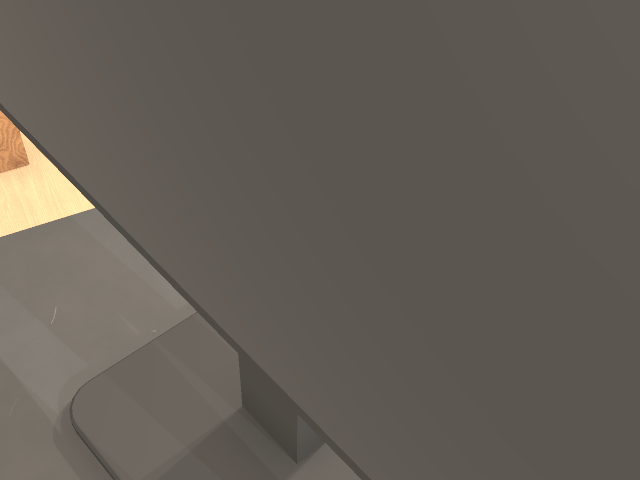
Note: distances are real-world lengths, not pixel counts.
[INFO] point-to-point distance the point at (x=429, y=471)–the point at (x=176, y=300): 0.309 m
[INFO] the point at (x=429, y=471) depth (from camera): 0.412 m
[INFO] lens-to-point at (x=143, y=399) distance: 0.607 m
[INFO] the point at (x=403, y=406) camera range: 0.400 m
